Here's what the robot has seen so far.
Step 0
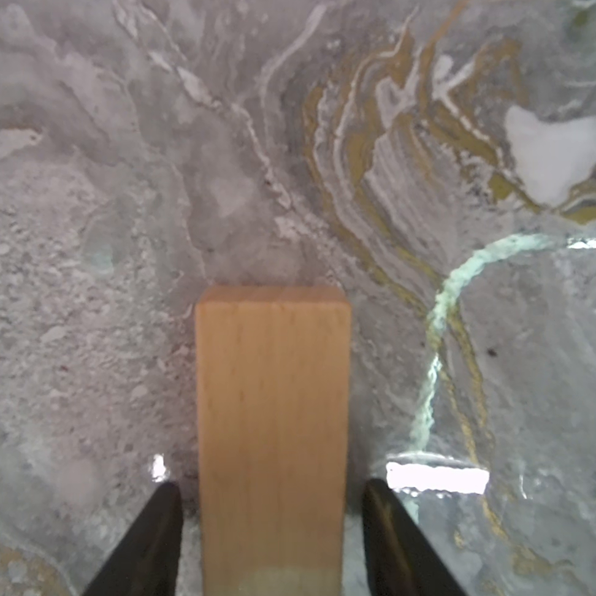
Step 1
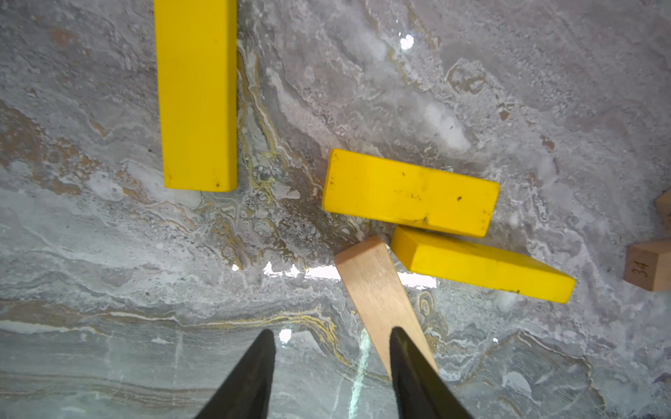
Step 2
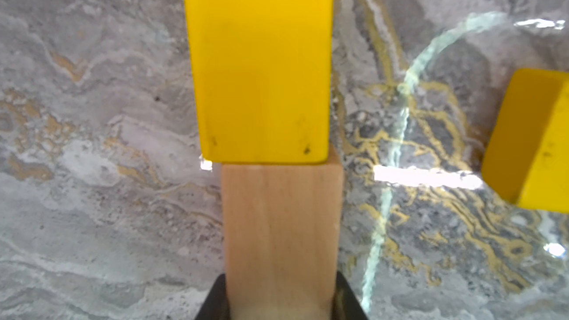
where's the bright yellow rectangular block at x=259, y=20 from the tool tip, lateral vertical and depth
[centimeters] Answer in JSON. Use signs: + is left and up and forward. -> {"left_cm": 0.4, "up_cm": 7.8, "forward_cm": -0.1}
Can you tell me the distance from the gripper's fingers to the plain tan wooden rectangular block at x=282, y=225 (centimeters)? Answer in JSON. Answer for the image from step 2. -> {"result_cm": 3.4}
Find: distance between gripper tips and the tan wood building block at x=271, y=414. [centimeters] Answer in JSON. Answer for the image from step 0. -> {"result_cm": 2.9}
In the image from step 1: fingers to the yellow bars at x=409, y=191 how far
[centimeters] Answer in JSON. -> {"result_cm": 7.3}
